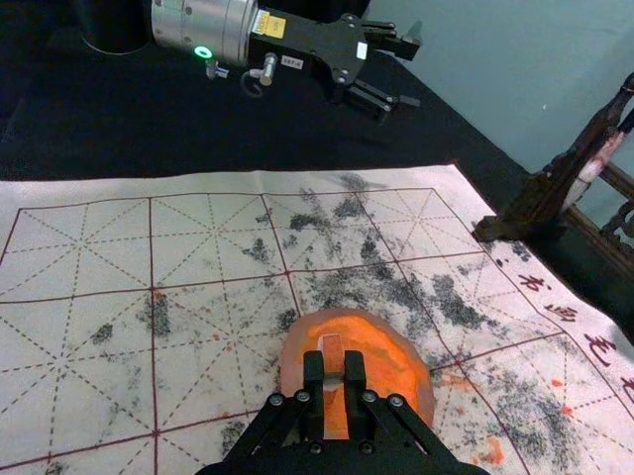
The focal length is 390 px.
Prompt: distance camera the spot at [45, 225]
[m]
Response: In camera coordinates, the spot at [45, 225] has a depth of 0.298m.

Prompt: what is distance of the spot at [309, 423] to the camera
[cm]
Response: In this image, the depth of the spot at [309, 423] is roughly 13.2cm.

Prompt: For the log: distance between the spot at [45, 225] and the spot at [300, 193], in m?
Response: The spot at [45, 225] and the spot at [300, 193] sit about 0.215m from each other.

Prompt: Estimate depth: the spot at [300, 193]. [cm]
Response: In camera coordinates, the spot at [300, 193] has a depth of 38.5cm.

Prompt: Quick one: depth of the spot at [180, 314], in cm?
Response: The distance between the lens and the spot at [180, 314] is 26.3cm.

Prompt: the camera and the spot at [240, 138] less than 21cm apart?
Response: No.

